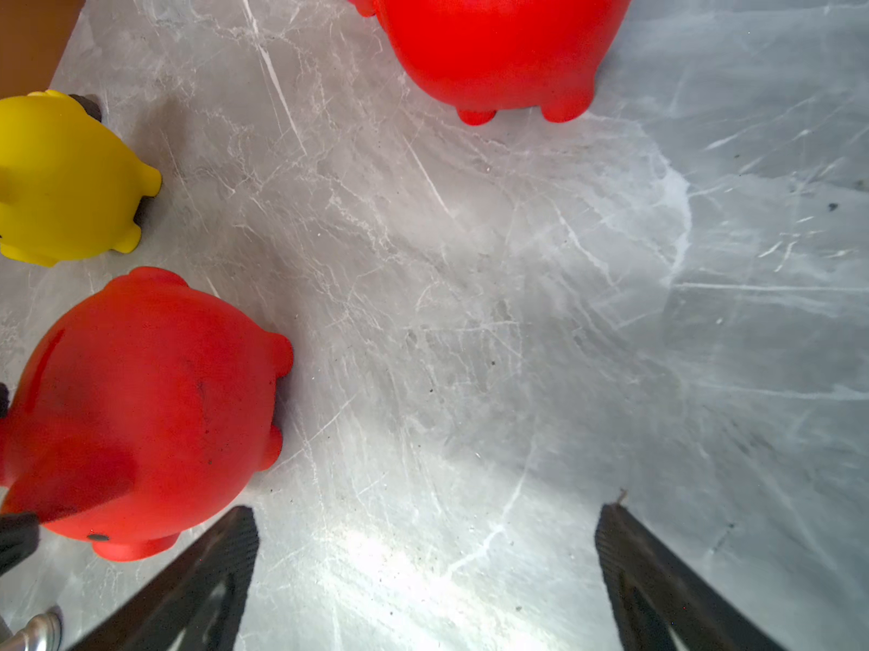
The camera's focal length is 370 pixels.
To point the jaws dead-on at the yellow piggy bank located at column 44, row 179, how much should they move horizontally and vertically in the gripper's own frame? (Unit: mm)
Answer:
270 to the left, 54 up
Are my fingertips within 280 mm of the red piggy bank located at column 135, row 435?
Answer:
yes
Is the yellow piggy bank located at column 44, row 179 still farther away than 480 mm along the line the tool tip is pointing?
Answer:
no
